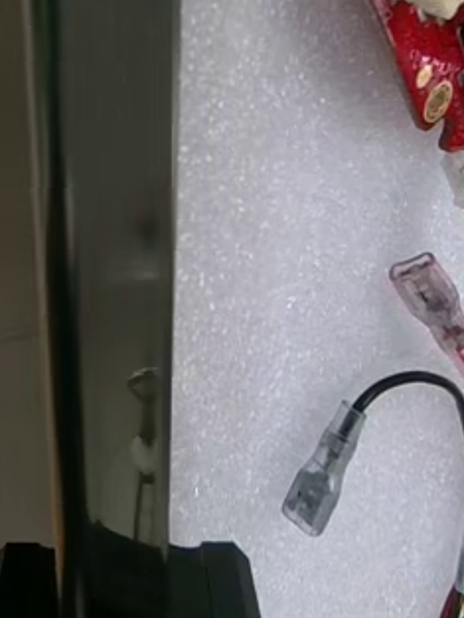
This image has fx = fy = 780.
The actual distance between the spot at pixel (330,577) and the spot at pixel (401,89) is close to 131 millimeters.
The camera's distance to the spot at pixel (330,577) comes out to 218 millimeters.
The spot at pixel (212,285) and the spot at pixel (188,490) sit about 49 millimeters from each other.
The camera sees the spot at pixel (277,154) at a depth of 138 millimeters.
